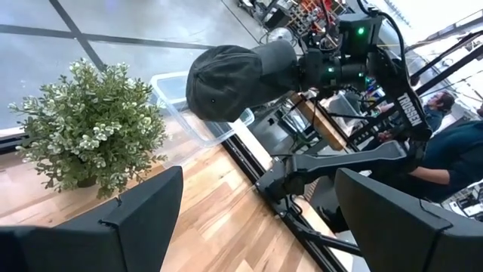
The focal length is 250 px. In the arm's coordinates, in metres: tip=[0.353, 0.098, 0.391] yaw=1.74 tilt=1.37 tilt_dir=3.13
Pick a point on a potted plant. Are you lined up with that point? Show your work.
Potted plant: at (90, 132)
Spot straight below the gripper: below the picture
Gap right in the picture ≈ -0.098 m
Gap up in the picture ≈ 0.183 m
Picture right, in the arm's axes = (cos(yaw), sin(yaw)) = (cos(1.74), sin(1.74)) = (-0.168, 0.986)
Picture up, in the arm's axes = (-sin(yaw), cos(yaw)) = (-0.986, -0.168)
Move = gap right × picture right + gap up × picture up = -0.098 × (-0.168, 0.986) + 0.183 × (-0.986, -0.168) = (-0.164, -0.127) m
Goal = tip + move = (0.353, 0.098) + (-0.164, -0.127) = (0.189, -0.029) m
Distance to move = √((-0.164)² + (-0.127)²) = 0.207 m
Lined up (within 0.02 m)? 0.207 ≥ 0.02, so no
